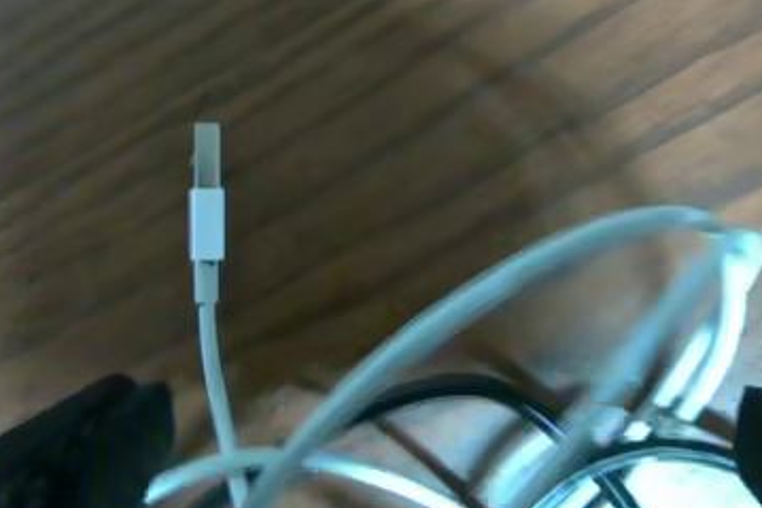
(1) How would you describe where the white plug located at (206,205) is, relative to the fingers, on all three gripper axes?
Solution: 5.1 centimeters left / 0.4 centimeters up / 5.3 centimeters forward
